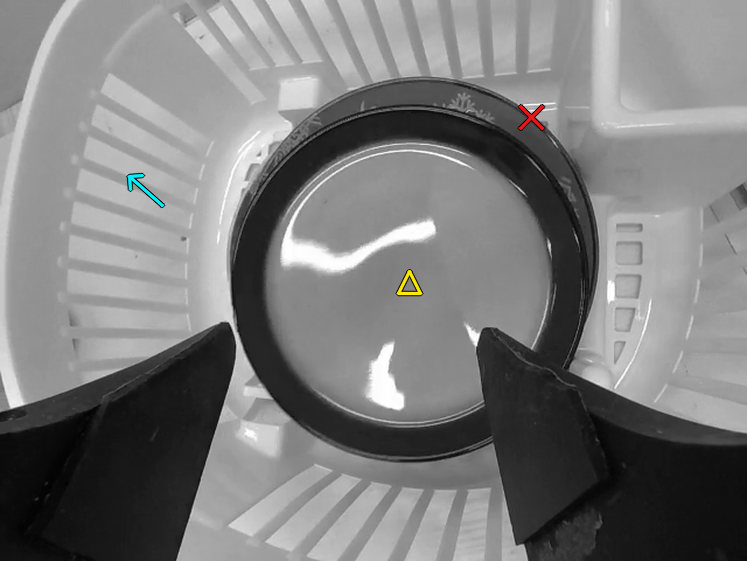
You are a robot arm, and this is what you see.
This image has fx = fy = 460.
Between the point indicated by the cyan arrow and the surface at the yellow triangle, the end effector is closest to the surface at the yellow triangle.
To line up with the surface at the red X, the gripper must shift right.
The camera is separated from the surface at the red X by twenty-five centimetres.
